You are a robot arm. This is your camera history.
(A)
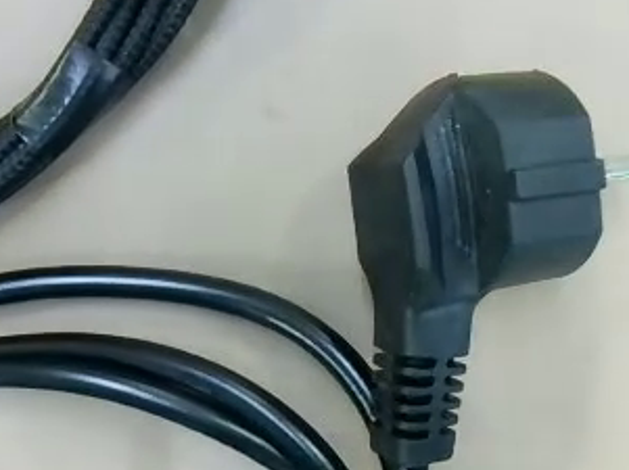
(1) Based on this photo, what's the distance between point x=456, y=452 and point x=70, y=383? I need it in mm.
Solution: 85
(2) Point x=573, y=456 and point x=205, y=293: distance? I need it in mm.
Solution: 92
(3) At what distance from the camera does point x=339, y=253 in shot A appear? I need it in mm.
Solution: 155
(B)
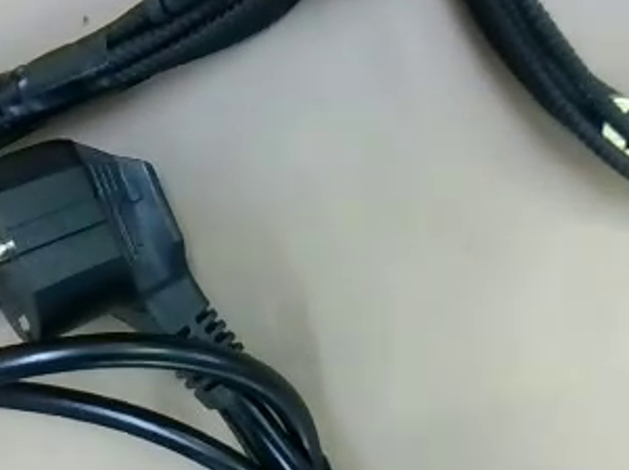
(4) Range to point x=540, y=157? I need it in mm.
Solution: 162
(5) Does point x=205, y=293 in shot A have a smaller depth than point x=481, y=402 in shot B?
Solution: yes
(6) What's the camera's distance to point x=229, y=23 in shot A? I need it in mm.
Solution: 148
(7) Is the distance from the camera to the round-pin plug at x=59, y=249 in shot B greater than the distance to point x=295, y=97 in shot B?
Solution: no
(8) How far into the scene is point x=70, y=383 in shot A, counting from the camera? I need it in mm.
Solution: 145
